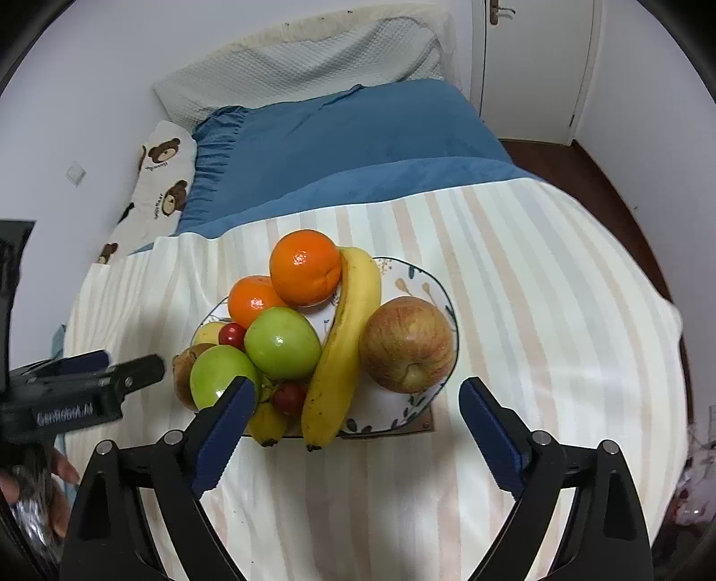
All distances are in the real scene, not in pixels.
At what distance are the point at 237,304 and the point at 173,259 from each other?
0.159 metres

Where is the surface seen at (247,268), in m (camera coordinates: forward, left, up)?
(0.291, 0.121, 0.040)

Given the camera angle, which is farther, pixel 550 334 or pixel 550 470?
pixel 550 334

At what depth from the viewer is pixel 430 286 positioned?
225 millimetres

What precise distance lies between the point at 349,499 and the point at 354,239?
9.45 inches

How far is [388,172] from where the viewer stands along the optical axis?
30.9 cm

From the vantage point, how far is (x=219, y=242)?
0.999 feet

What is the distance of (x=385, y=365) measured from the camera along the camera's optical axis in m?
0.165

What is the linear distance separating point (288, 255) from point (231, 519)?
26.0 cm

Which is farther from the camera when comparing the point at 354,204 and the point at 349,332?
the point at 354,204

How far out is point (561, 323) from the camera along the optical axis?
0.567 ft

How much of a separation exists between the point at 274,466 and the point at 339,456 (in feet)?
0.201

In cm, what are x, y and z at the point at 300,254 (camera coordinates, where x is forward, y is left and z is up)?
(21.0, 4.3, 3.9)

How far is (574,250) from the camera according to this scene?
19.1 cm

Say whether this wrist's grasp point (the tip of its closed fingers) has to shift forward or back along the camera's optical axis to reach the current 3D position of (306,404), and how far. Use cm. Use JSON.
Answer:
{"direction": "forward", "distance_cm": 4.8}

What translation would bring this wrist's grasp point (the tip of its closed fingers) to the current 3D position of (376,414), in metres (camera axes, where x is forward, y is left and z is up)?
(0.061, -0.014, -0.044)

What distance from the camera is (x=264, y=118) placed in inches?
40.33

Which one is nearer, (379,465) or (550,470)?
(550,470)

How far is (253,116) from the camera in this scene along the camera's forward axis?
1046 mm

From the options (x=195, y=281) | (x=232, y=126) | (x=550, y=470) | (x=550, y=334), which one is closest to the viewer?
(x=550, y=470)

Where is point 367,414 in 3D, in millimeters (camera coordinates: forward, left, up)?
(192, -9, -81)

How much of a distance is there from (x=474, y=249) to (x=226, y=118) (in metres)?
1.417

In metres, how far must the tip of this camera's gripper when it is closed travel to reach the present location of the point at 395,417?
0.074

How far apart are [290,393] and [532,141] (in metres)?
2.116

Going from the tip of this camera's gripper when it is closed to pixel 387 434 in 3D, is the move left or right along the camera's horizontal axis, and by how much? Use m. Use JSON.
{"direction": "right", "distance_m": 0.023}

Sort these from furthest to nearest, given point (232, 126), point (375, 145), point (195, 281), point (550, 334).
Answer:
point (232, 126)
point (375, 145)
point (195, 281)
point (550, 334)

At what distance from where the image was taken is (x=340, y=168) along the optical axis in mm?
790
